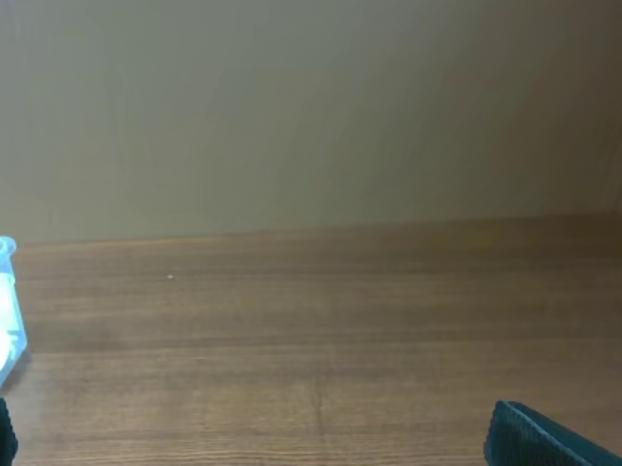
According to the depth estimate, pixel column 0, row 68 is four hundred ninety-five millimetres from the camera.
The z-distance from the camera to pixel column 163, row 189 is five hundred eighty-six millimetres.
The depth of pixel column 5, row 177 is five hundred forty-seven millimetres.
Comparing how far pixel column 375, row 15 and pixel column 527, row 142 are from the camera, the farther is pixel column 527, row 142.
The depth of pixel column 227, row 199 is six hundred six millimetres.
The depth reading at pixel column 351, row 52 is five hundred fifty-three millimetres.
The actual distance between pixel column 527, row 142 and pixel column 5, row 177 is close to six hundred thirty-six millimetres.
